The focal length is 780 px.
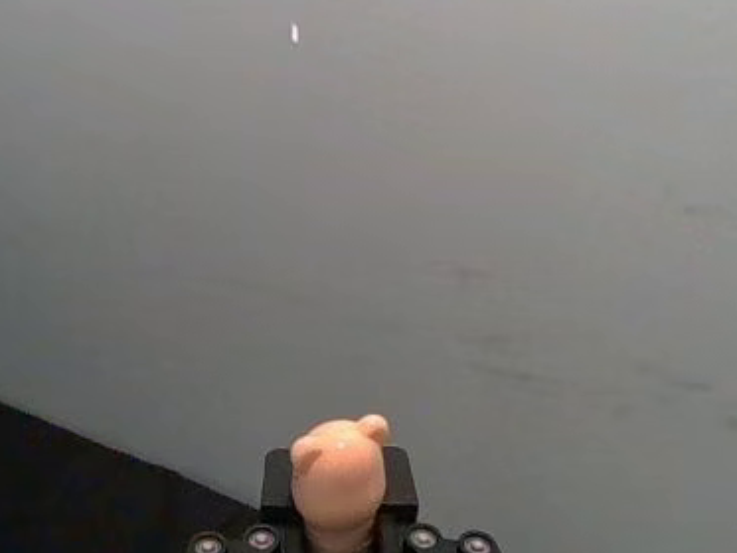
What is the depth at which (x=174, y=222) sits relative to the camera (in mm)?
583

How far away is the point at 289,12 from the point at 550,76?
174 millimetres

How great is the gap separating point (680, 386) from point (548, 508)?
4.63 inches

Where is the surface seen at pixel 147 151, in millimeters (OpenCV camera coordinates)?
(-169, -96, 577)

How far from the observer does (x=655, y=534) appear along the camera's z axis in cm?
48.0

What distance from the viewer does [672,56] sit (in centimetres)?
40.7

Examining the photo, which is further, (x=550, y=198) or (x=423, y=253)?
(x=423, y=253)

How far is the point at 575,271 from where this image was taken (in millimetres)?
459

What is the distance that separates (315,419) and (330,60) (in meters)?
0.26

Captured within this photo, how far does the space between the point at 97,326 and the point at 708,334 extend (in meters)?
0.46

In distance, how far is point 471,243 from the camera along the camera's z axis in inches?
19.02

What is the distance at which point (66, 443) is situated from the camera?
668 millimetres

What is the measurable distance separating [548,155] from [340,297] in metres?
0.17

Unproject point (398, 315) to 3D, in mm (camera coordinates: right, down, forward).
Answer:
(19, 25, 518)

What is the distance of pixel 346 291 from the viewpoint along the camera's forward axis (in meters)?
0.53

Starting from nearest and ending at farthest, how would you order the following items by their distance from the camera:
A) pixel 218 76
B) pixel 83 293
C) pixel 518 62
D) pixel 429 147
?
pixel 518 62 < pixel 429 147 < pixel 218 76 < pixel 83 293

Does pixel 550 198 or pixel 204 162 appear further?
pixel 204 162

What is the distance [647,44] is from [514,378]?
20.8 centimetres

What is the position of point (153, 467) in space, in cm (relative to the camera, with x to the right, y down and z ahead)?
(-17.9, 15.8, 64.4)

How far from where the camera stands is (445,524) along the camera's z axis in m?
0.54

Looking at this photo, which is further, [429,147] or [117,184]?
[117,184]

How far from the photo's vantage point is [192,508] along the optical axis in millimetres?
595

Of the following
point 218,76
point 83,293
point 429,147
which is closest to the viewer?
point 429,147
